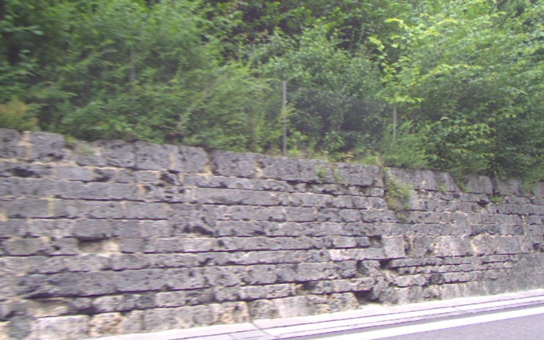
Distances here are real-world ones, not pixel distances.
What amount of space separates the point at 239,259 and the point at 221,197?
85 centimetres

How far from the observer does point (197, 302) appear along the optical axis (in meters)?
6.38

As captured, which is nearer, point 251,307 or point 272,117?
point 251,307

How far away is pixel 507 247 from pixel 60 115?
29.7 ft

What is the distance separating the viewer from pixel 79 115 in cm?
629

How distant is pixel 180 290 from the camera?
6.27 metres

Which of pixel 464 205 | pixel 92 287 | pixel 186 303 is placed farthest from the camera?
pixel 464 205

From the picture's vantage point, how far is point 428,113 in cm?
1155

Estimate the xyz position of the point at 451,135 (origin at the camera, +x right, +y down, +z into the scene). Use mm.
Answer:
(3578, -646, 11333)

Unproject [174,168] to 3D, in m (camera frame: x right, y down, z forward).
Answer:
(-1.27, -0.02, 6.70)

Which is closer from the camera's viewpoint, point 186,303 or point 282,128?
point 186,303

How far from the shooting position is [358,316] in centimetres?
752

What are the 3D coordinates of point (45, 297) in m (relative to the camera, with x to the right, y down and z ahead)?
(-2.43, 1.31, 5.27)

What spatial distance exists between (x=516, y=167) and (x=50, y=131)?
1041 cm

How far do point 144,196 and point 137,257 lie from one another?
0.75m

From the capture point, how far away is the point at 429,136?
412 inches

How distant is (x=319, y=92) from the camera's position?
9209mm

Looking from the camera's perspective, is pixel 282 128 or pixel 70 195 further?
pixel 282 128

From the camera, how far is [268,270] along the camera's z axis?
720 cm

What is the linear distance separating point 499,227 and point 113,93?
8382 mm

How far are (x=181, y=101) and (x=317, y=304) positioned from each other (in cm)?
337

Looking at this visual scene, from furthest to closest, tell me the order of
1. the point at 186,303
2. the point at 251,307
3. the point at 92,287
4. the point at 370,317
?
the point at 370,317
the point at 251,307
the point at 186,303
the point at 92,287

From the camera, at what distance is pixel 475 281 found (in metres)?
10.2
